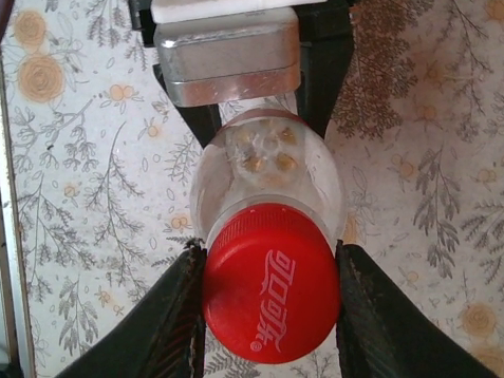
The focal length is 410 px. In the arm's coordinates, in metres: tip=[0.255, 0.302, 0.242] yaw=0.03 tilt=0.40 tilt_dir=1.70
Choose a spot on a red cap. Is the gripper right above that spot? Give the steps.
Red cap: pixel (269, 300)
Going straight down, the gripper lands at: (269, 267)
Offset right in the picture ~ 0.001 m
Offset up in the picture ~ -0.003 m
Picture right, in the arm's axes = (cos(yaw), sin(yaw)) = (cos(0.03), sin(0.03)) = (1.000, 0.030)
Picture up, in the arm's axes = (-sin(yaw), cos(yaw)) = (-0.030, 1.000)
Move = offset right * picture right + offset up * picture up = 0.001 * (1.000, 0.030) + (-0.003) * (-0.030, 1.000) = (0.001, -0.003) m
New position = tip + move = (0.255, 0.302) + (0.001, -0.003) = (0.256, 0.299) m
Length of the move = sqrt(0.001**2 + (-0.003)**2) = 0.003 m
Lined up (within 0.02 m)? 0.003 < 0.02, so yes
